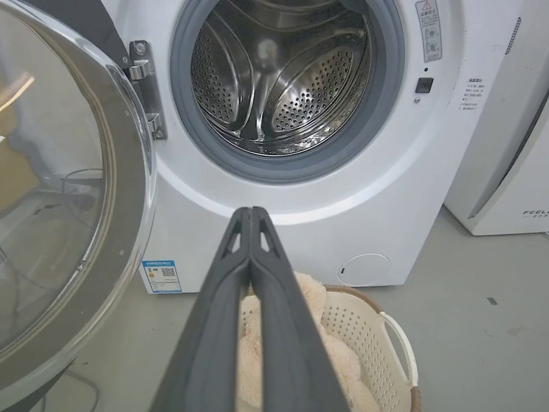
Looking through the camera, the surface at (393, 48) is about 38.7 cm away.
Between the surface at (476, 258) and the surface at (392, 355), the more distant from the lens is the surface at (476, 258).
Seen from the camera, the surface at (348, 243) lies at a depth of 58.1 cm.
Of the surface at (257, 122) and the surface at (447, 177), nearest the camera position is the surface at (447, 177).
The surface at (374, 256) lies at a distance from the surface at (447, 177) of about 21.2 cm.
